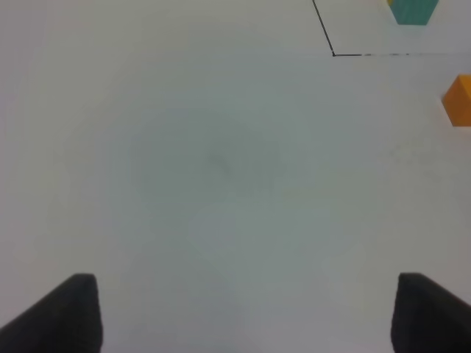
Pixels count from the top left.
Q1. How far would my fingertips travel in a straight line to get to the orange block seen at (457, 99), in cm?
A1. 44.2 centimeters.

